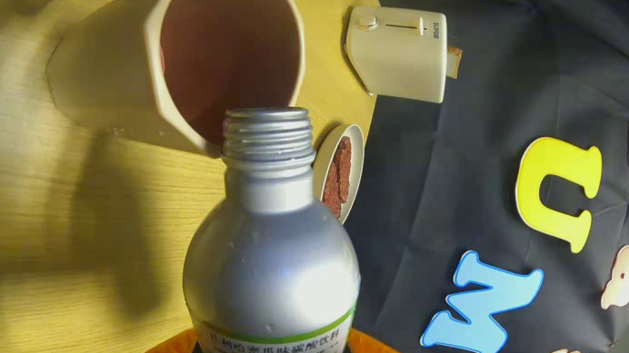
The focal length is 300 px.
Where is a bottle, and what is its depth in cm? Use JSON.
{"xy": [271, 261], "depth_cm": 8.1}
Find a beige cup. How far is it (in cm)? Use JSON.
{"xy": [185, 51], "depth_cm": 15.6}
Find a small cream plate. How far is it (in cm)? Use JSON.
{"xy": [327, 151], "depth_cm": 44.1}
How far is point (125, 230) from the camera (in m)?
0.21
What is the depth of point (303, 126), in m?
0.08
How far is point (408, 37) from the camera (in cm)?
35.7
